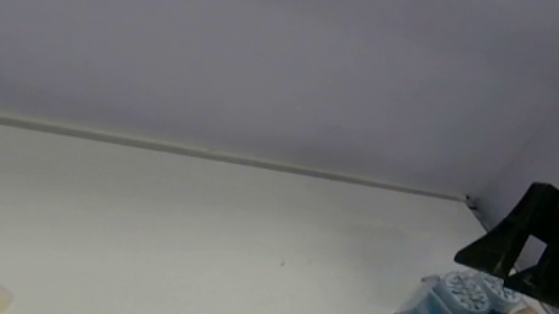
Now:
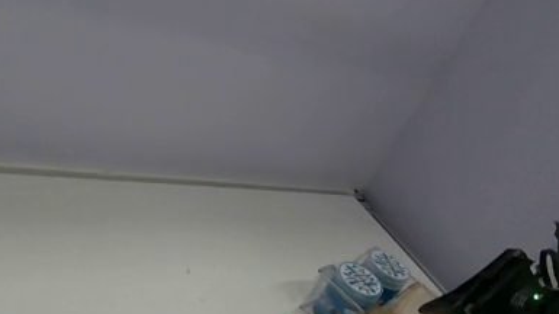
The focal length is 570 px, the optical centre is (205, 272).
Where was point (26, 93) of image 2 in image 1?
[140, 65]
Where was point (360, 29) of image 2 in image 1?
[502, 22]
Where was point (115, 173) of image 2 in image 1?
[217, 154]
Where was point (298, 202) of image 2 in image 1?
[404, 203]
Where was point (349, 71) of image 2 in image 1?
[481, 68]
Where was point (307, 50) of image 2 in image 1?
[438, 41]
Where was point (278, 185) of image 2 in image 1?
[384, 182]
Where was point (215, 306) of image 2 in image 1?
[306, 304]
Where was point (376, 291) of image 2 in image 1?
[481, 309]
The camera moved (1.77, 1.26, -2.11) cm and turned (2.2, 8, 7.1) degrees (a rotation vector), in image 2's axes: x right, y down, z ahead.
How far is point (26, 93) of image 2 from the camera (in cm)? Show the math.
Same point in image 1: (140, 65)
Lens distortion: small
Without the rotation = (140, 65) rotated by (-2.2, -8, -7.1) degrees = (35, 98)
Shift in x = 35 − 26 = 9 px, too small to triangulate
Depth ≈ 72.3 cm
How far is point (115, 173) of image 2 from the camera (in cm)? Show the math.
Same point in image 1: (217, 154)
Lens distortion: small
Without the rotation = (217, 154) rotated by (-2.2, -8, -7.1) degrees = (124, 180)
Shift in x = 124 − 115 = 9 px, too small to triangulate
Depth ≈ 85.3 cm
